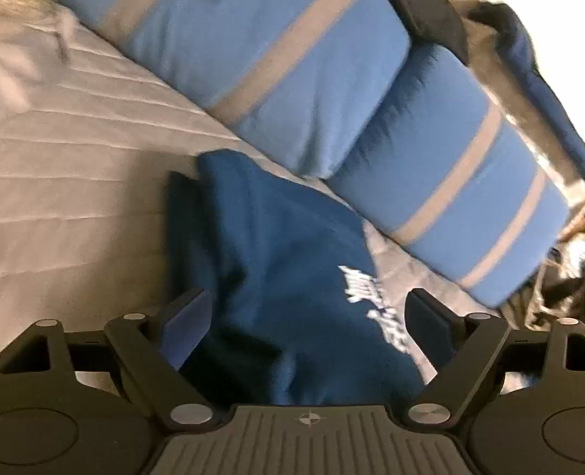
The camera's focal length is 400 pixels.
[request] Depth check: which is nearer the camera, the grey quilted bed at column 15, row 194 or the surface at column 185, row 409? Answer in a sentence.
[reply] Of the surface at column 185, row 409 and the grey quilted bed at column 15, row 194, the one nearer the lens is the surface at column 185, row 409.
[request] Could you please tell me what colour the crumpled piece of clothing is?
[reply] The crumpled piece of clothing is dark navy blue.
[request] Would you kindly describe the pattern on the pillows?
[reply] The pillows have wide stripes across them.
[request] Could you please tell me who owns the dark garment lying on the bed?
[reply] Sorry, the photo can't show that.
[request] nearer the camera? the blue grey-striped pillows at column 226, row 21 or the surface at column 516, row 233
Answer in a sentence.
[reply] Between the blue grey-striped pillows at column 226, row 21 and the surface at column 516, row 233, the lens is nearest to the blue grey-striped pillows at column 226, row 21.
[request] Does the surface at column 350, row 96 appear deeper in the image than the surface at column 545, row 107? Answer yes or no.
[reply] No
